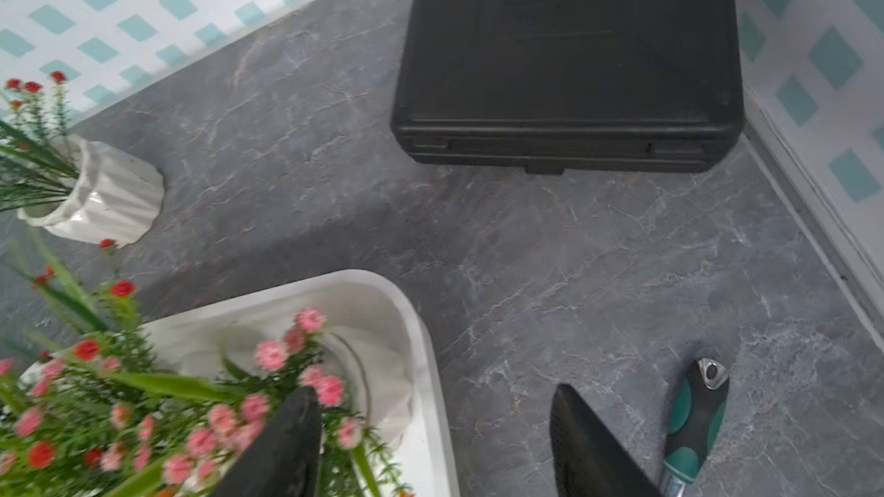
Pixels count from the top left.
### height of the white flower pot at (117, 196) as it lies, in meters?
0.077

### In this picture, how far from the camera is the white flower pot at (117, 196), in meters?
0.386

